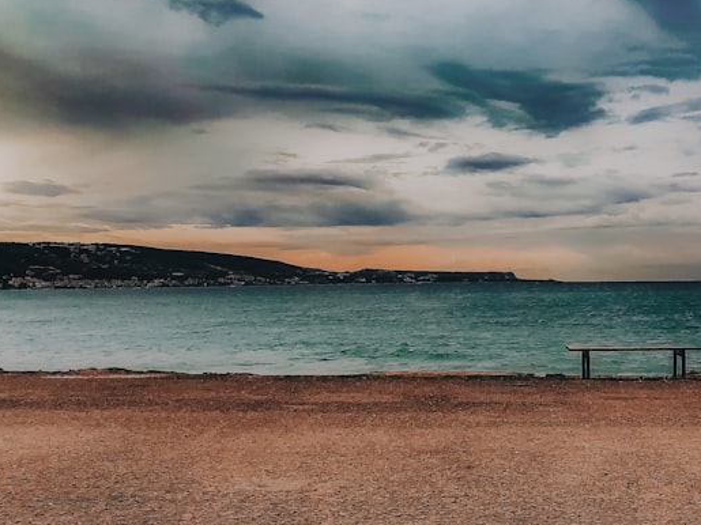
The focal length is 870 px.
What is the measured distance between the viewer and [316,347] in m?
39.8

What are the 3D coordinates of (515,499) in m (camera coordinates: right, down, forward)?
(1.54, 2.22, 8.03)

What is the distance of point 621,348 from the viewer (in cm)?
2085

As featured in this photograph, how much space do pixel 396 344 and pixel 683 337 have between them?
49.3 ft

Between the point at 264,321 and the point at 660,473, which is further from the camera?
the point at 264,321

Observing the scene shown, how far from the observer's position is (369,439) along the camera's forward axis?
11323 millimetres

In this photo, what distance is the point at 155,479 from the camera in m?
9.14

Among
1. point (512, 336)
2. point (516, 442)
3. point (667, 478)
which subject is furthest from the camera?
point (512, 336)

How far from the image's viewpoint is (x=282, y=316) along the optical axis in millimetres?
75488

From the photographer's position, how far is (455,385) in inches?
719

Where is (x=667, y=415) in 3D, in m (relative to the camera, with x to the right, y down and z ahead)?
(4.95, 2.39, 13.33)

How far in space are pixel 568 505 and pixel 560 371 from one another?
19433mm

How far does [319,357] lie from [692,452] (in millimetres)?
24997

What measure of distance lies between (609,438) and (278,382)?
31.4ft

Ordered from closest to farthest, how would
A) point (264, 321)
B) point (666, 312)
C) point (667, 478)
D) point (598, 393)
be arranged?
point (667, 478), point (598, 393), point (264, 321), point (666, 312)

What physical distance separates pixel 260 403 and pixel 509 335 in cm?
3399

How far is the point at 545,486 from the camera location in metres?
8.55

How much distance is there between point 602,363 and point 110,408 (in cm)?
1896

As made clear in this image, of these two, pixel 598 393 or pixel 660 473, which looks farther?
pixel 598 393

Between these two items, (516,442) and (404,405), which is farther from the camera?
(404,405)

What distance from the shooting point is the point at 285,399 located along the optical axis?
1607 centimetres

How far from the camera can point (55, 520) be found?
7610mm

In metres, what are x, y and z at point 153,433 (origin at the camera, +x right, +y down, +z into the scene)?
(-2.72, 2.37, 12.15)
